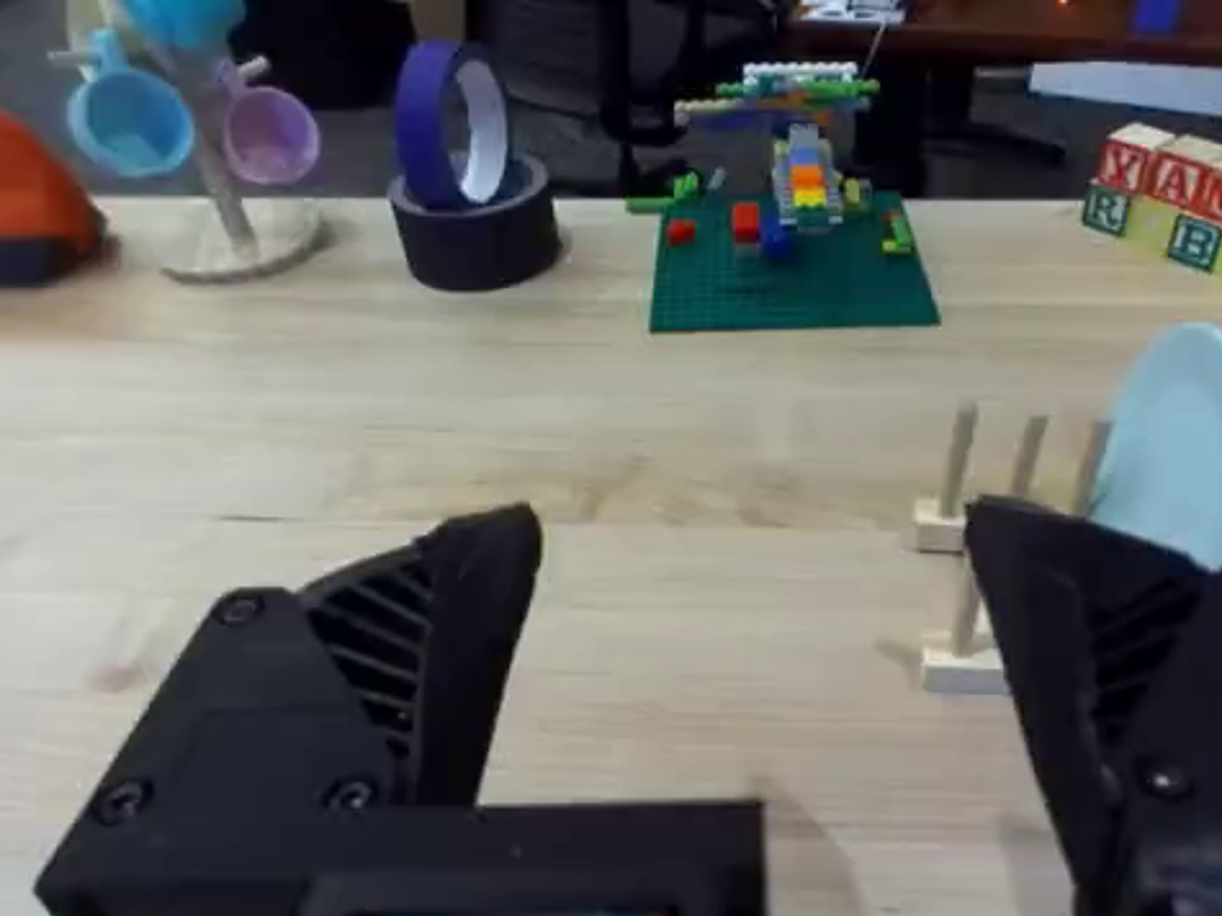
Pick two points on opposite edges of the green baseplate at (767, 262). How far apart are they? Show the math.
True size ~ 15.8 cm
Endpoints: (656, 264), (918, 260)
Size in pixels = sqrt((918 - 656)**2 + (264 - 260)**2) = 262 px
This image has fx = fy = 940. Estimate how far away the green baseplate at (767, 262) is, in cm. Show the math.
Depth = focal length * true size / size in pixels = 940 * 15.8 / 262 = 56.7 cm
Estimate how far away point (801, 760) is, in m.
0.32
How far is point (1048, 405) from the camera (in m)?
0.46
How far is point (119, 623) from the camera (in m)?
0.37
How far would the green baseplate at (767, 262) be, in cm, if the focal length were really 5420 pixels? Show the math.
Depth = focal length * true size / size in pixels = 5420 * 15.8 / 262 = 326.9 cm
